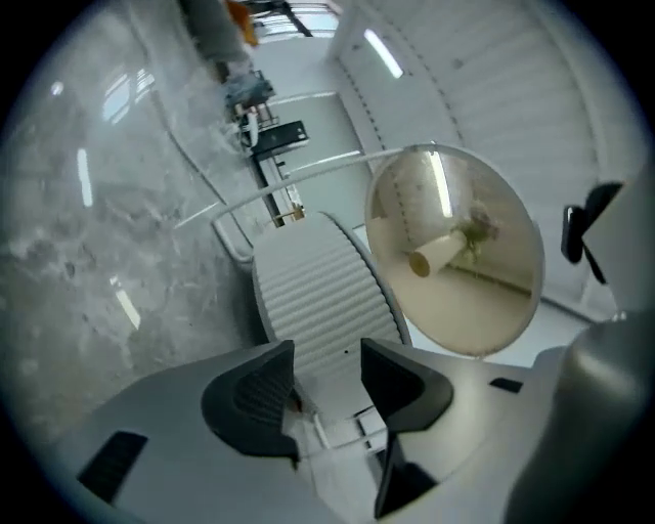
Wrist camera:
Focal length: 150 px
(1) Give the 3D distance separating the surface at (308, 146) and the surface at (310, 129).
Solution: 42.9 cm or so.
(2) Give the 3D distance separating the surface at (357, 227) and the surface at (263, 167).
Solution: 236.6 cm or so.
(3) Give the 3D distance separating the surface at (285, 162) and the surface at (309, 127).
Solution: 103.3 cm or so.
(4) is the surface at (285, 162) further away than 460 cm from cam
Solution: nope
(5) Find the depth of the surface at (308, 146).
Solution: 283.5 cm, roughly.
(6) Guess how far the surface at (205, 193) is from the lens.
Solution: The depth is 24.0 cm.
